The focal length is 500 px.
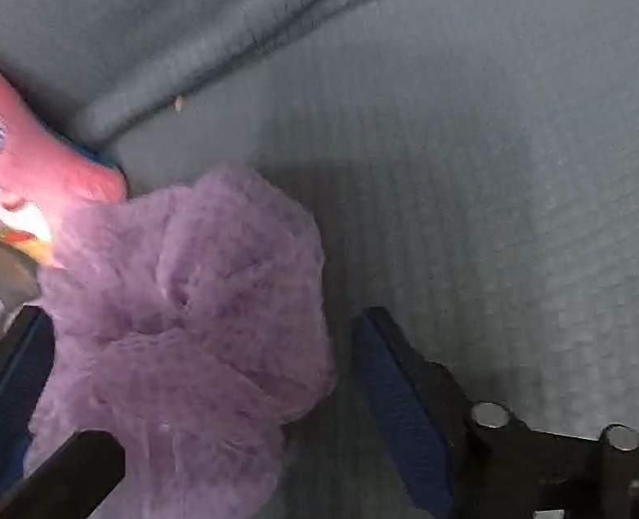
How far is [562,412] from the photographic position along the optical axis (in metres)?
0.121

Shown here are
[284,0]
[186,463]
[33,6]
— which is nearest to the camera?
[186,463]

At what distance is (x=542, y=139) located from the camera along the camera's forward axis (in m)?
0.146

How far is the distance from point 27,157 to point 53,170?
0.014 metres

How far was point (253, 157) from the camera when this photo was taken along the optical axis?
181mm

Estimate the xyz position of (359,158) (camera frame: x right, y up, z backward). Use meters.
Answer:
(0.014, 0.033, -0.166)

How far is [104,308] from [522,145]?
5.45 inches

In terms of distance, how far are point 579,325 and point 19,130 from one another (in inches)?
7.52

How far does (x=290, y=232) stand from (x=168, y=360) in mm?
46

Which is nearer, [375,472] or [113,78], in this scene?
[375,472]

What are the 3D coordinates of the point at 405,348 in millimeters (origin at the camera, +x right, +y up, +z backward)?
(17, -18, -97)

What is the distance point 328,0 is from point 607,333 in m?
0.154

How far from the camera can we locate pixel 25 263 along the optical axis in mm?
196

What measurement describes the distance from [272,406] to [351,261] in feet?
0.176

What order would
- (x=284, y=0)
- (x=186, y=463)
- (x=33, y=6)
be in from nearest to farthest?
1. (x=186, y=463)
2. (x=33, y=6)
3. (x=284, y=0)

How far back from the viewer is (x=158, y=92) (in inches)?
7.69

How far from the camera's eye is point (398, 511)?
126mm

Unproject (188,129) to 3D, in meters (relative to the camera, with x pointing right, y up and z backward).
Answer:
(-0.054, 0.053, -0.198)

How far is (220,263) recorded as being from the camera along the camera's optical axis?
0.426ft

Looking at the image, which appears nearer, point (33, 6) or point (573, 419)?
point (573, 419)

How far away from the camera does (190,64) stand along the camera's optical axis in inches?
7.35

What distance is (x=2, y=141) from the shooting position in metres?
0.143

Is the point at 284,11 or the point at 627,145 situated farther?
the point at 284,11
